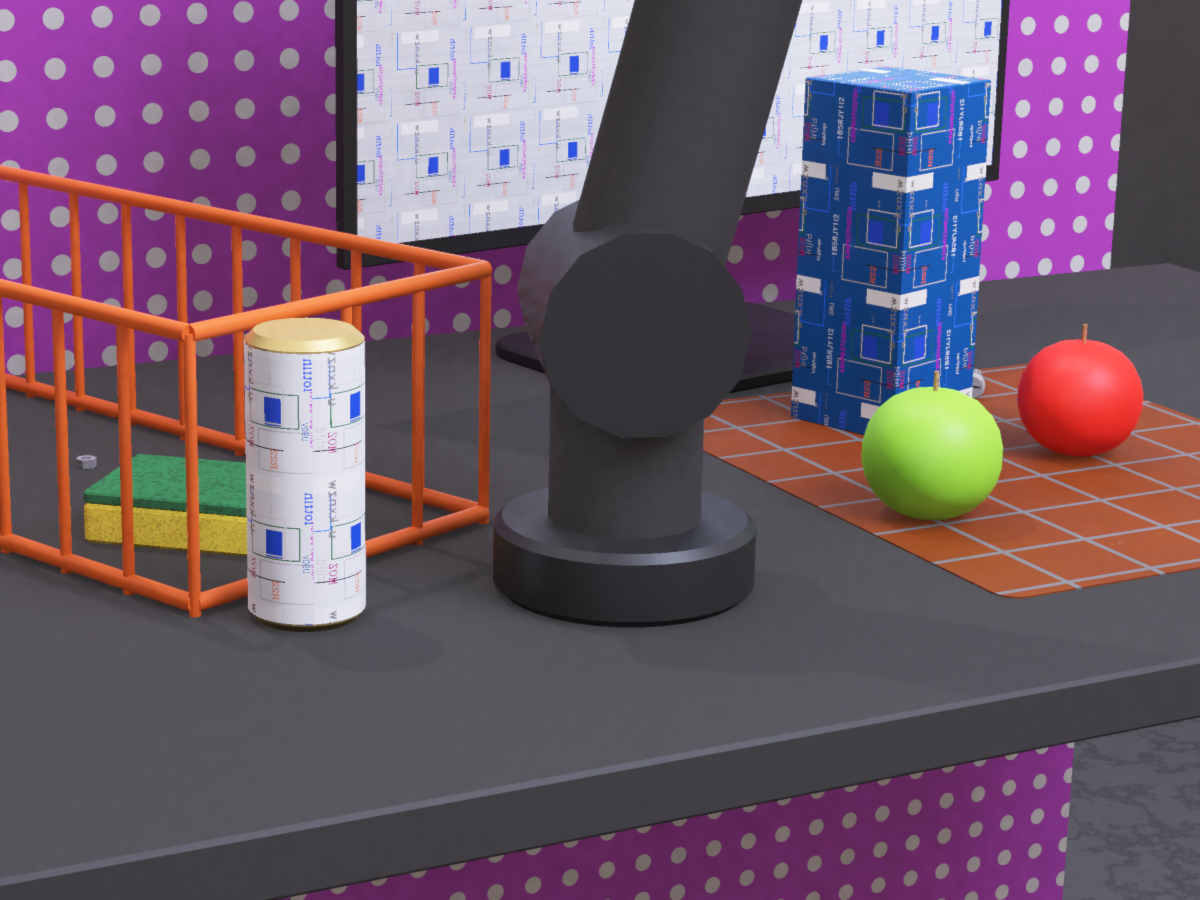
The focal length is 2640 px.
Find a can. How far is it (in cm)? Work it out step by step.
Pixel: (305, 473)
Endpoints: (304, 318), (304, 631)
Apparent size = 631 − 318 = 313 px
Physical size ≈ 13.9 cm
Depth = focal length × physical size / apparent size = 2640 × 13.9 / 313 = 117.2 cm
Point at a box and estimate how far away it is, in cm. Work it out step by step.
Pixel: (887, 239)
Endpoints: (798, 246), (980, 256)
Apparent size = √((980 − 798)² + (256 − 246)²) = 182 px
Physical size ≈ 10.6 cm
Depth = focal length × physical size / apparent size = 2640 × 10.6 / 182 = 153.8 cm
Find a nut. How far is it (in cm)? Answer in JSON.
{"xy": [86, 462], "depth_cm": 142.2}
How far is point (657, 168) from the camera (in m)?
1.167
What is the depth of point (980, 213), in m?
1.526
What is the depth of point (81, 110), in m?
1.680
